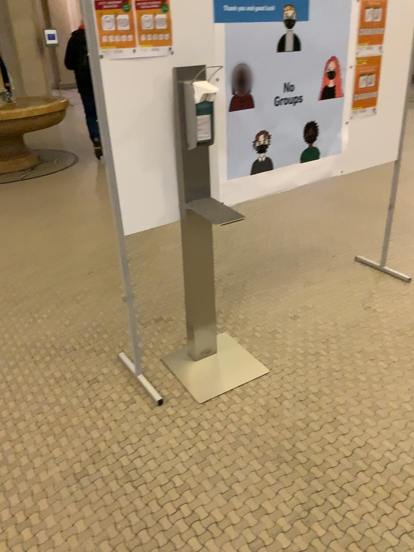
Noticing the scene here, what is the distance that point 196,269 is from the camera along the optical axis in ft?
6.90

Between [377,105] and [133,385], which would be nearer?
[133,385]

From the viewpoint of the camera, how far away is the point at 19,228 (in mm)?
4109

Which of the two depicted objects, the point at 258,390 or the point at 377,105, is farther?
the point at 377,105

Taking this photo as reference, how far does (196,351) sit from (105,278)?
3.74 ft

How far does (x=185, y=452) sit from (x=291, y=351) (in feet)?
2.69

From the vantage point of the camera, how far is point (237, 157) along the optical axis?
2.07 m

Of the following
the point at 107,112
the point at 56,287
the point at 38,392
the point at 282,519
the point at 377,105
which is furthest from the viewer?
the point at 56,287

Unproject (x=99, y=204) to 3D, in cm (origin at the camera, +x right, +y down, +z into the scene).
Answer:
(-108, -66, 462)

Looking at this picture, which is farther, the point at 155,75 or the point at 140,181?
the point at 140,181

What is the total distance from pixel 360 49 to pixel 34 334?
2.30 m

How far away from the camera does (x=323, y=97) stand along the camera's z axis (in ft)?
7.40

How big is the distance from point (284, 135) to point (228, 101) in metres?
0.39

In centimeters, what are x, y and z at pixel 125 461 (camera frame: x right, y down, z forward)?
(-31, 74, 176)

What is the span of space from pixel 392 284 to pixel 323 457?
150 centimetres

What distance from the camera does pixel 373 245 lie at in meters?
3.46

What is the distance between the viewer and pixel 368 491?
160 centimetres

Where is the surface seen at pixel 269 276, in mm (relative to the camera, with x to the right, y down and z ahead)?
(428, 41, 3084)

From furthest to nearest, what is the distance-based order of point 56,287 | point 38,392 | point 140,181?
1. point 56,287
2. point 38,392
3. point 140,181

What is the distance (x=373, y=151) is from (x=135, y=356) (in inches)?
68.8

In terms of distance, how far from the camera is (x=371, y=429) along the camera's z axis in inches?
72.8

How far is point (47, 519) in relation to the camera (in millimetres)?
1559

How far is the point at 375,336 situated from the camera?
2416 millimetres
